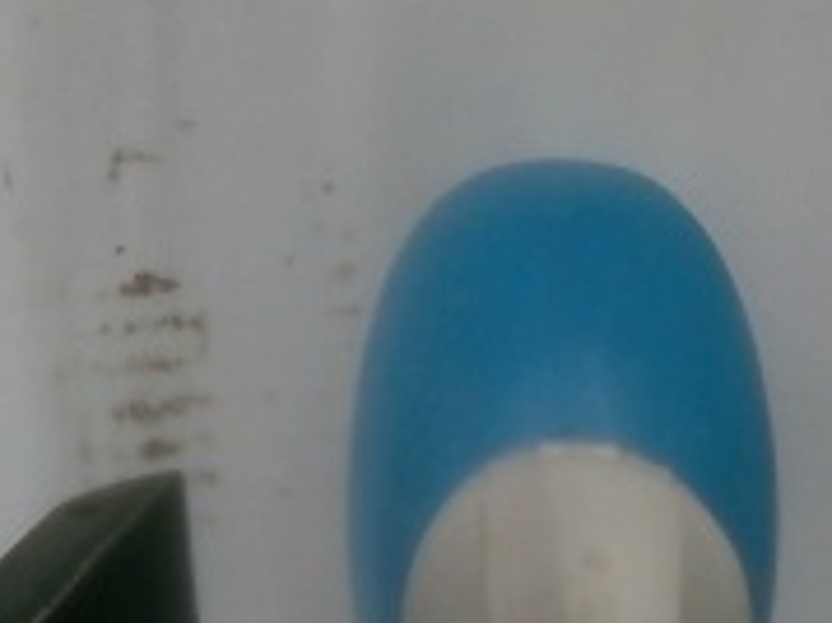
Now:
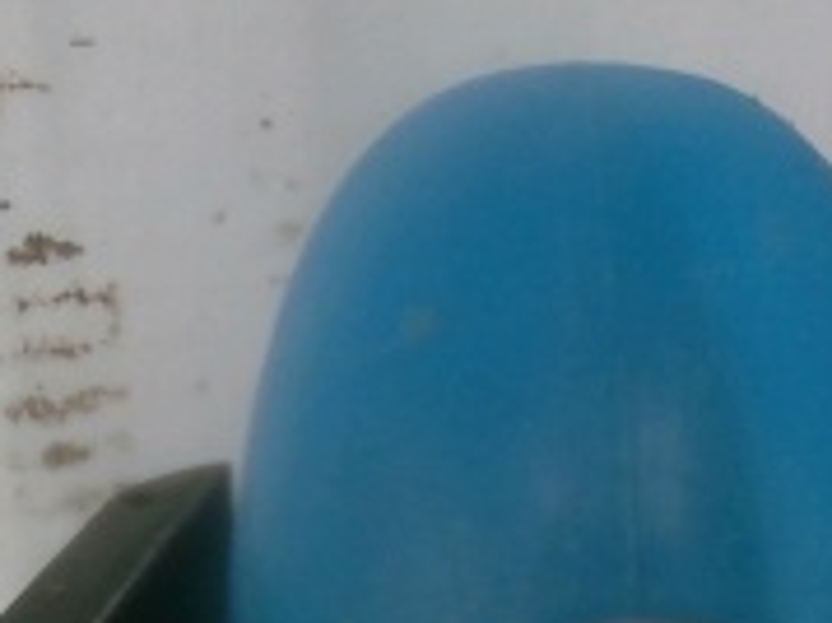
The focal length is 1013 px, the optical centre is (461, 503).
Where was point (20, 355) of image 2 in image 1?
[126, 368]
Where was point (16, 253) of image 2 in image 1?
[127, 287]
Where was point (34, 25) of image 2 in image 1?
[150, 112]
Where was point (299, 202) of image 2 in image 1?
[352, 249]
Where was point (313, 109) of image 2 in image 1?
[365, 177]
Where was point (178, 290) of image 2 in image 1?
[255, 317]
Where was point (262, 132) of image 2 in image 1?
[325, 194]
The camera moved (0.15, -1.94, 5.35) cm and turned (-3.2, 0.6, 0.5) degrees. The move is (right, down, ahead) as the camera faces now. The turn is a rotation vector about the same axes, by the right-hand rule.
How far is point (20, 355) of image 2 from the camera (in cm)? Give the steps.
Match in image 1: (126, 368)
Lens distortion: small
With the camera's turn undone = (126, 368) rotated by (3.2, -0.6, -0.5) degrees = (110, 312)
Shift in x = 110 - 20 = 90 px
Pixels from centre = 110 - 461 = -351 px
Depth = (focal length · move right - pixels from centre · move ahead) / shift = (1013 · 0.15 - (-351) · 5.35) / 90 = (151.95 - (-1877.85)) / 90 = 2029.8 / 90 = 22.6 cm
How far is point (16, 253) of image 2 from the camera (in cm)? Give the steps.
Match in image 1: (127, 287)
Lens distortion: small
With the camera's turn undone = (127, 287) rotated by (3.2, -0.6, -0.5) degrees = (108, 229)
Shift in x = 108 - 16 = 92 px
Pixels from centre = 108 - 461 = -353 px
Depth = (focal length · move right - pixels from centre · move ahead) / shift = (1013 · 0.15 - (-353) · 5.35) / 92 = (151.95 - (-1888.55)) / 92 = 2040.5 / 92 = 22.2 cm
